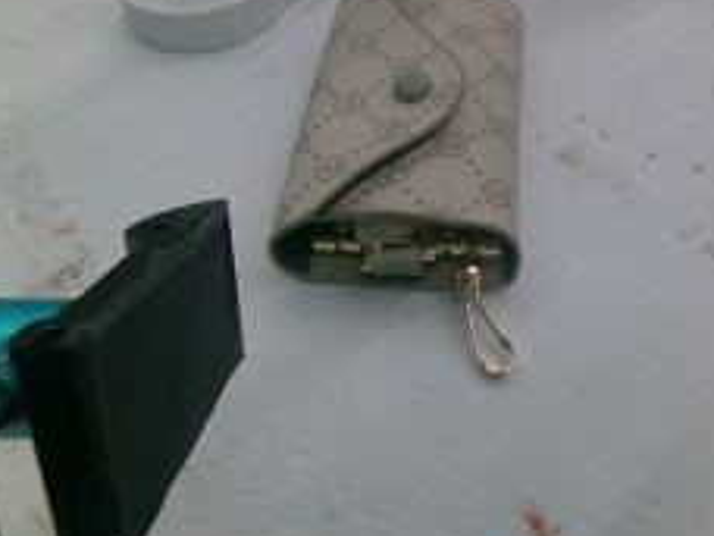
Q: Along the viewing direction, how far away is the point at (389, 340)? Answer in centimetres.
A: 17.1 centimetres
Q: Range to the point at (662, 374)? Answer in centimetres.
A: 15.7 centimetres
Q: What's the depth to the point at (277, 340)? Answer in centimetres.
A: 17.5 centimetres
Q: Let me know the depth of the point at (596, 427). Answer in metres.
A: 0.152 metres
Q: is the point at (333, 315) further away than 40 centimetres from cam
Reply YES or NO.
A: NO
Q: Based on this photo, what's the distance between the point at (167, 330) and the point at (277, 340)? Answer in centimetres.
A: 9.2 centimetres
